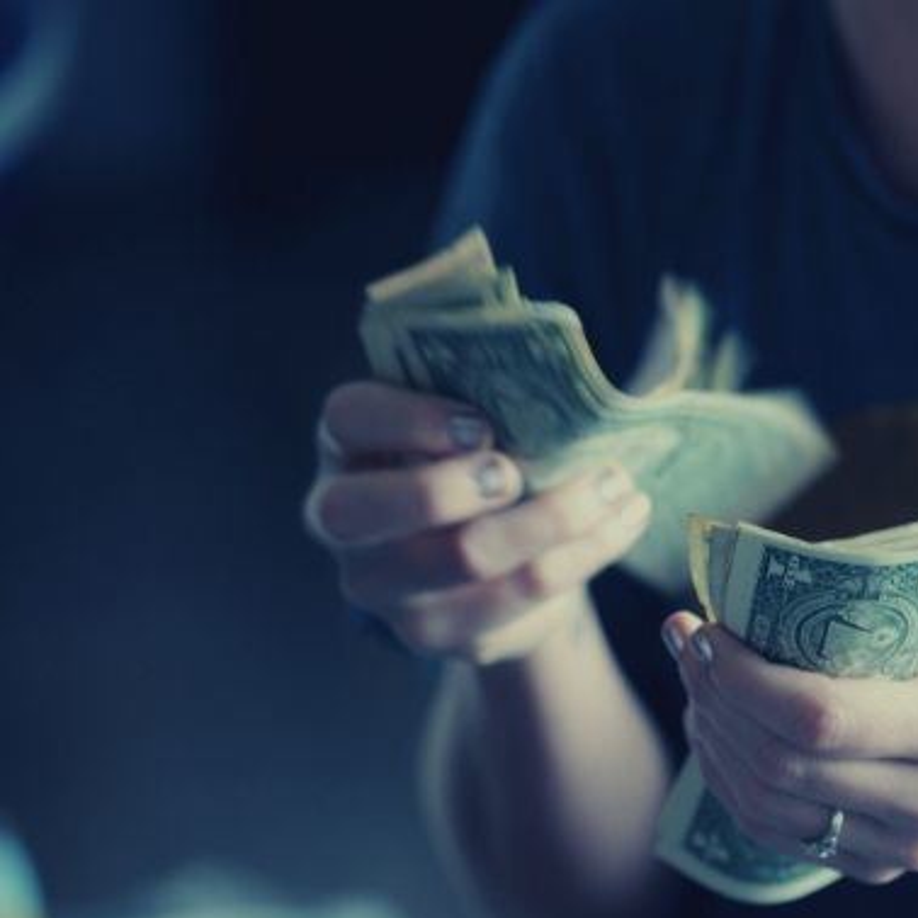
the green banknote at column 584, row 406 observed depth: 0.758 m.
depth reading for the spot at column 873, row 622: 0.694 m.
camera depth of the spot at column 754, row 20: 0.964 m.
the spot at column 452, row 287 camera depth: 0.751 m.
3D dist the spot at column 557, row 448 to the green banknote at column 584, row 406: 0.030 m.
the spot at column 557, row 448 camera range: 0.784 m.
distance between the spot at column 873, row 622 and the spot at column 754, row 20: 0.333 m.
